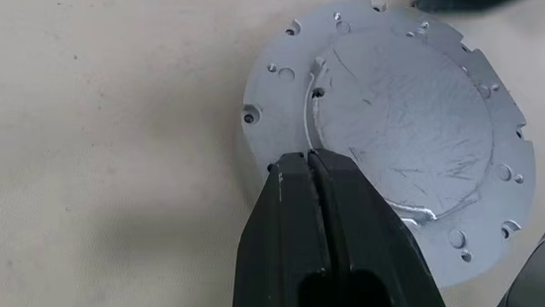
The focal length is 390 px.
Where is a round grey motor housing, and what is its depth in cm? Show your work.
Position in the image: (374, 85)
Edges: (254, 64), (531, 198)
Size in pixels = √((531 - 254)² + (198 - 64)²) = 308 px
Physical size ≈ 9.1 cm
Depth = focal length × physical size / size in pixels = 390 × 9.1 / 308 = 11.5 cm
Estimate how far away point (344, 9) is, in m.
0.13
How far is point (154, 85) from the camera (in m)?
0.14
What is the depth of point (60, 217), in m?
0.12
